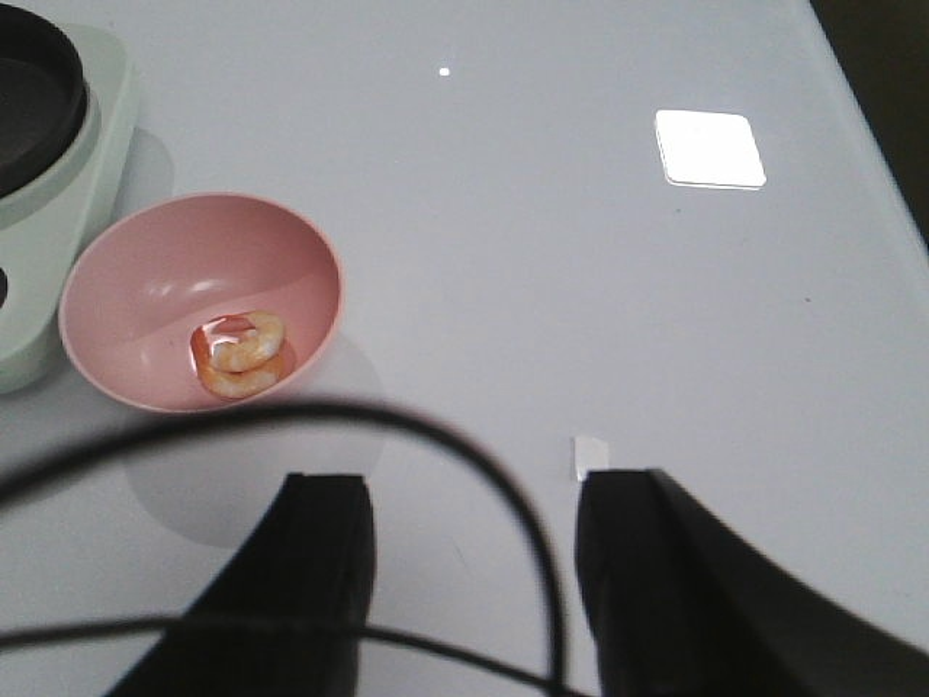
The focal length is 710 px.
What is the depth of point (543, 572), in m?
0.354
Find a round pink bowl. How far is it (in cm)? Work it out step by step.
Position in the image: (198, 257)
Opposite edges: (180, 198), (221, 406)
Apparent size = sqrt((221 - 180)**2 + (406 - 198)**2) = 212 px
Real size ~ 11.4 cm
Distance from the camera = focal length * real size / apparent size = 710 * 11.4 / 212 = 38.2 cm
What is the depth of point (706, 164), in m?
0.527
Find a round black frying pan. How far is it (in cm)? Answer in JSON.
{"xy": [44, 90], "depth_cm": 42.4}
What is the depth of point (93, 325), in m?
0.357
